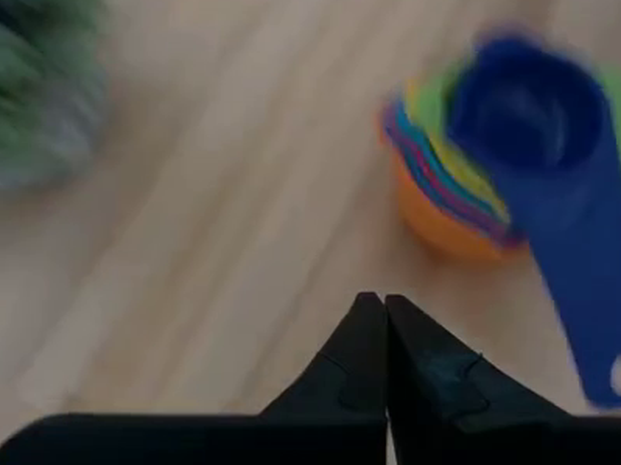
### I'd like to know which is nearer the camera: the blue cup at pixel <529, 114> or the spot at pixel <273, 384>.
the blue cup at pixel <529, 114>

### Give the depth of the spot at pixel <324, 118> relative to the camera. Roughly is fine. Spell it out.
twenty-six centimetres

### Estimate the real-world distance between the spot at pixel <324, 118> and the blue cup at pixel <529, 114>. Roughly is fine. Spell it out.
eleven centimetres

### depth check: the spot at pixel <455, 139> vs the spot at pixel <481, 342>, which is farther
the spot at pixel <481, 342>

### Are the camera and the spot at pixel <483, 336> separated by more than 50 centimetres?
no

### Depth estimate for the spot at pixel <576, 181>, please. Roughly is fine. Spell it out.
sixteen centimetres

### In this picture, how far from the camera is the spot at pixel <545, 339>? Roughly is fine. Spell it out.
twenty-two centimetres

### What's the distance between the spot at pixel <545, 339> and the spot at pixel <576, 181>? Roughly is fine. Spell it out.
nine centimetres

